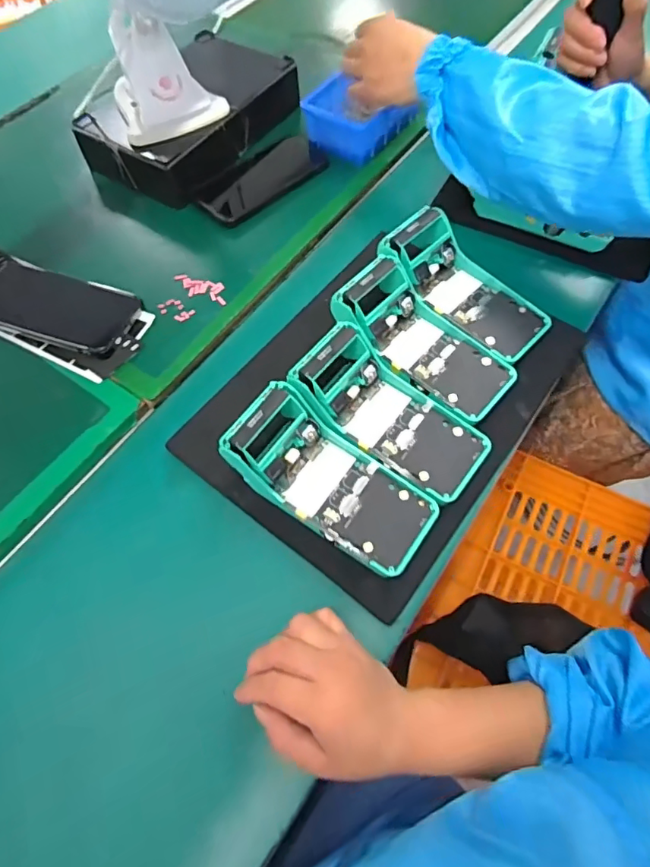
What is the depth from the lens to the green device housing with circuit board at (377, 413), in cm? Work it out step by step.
Edge pixels: (310, 350), (467, 483)
Actual span across the line of sight ≈ 17.6 cm
Apparent span = sqrt((467 - 310)^2 + (483 - 350)^2) = 206 px
Focal length ≈ 510 px
Distance = focal length * actual span / apparent span = 510 * 17.6 / 206 = 43.6 cm
